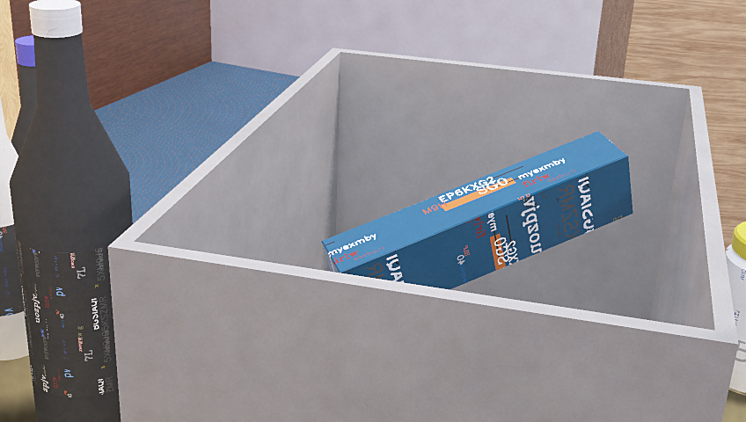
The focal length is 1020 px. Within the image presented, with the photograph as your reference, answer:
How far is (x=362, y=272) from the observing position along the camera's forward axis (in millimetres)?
632

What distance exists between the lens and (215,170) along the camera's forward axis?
610 millimetres

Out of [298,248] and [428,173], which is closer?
[298,248]

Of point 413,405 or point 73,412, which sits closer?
point 413,405

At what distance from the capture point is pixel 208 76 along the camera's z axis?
4.512m

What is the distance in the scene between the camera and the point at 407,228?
0.647 meters

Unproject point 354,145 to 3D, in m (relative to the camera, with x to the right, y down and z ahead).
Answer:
(-0.016, -0.057, 0.883)

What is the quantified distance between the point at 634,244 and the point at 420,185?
0.186 m

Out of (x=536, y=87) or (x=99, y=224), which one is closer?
(x=99, y=224)

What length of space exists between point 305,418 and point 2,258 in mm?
360

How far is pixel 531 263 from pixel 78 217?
0.405 metres

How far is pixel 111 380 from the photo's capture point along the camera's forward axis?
0.702 m

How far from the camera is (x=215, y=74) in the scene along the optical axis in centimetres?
455.3

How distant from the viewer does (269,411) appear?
52.3 cm

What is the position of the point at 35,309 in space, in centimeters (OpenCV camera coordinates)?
(-22.3, 6.5, 67.6)

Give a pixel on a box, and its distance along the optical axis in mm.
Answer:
(492, 218), 646 mm

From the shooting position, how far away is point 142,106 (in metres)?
4.108

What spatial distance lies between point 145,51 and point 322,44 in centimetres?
75.6
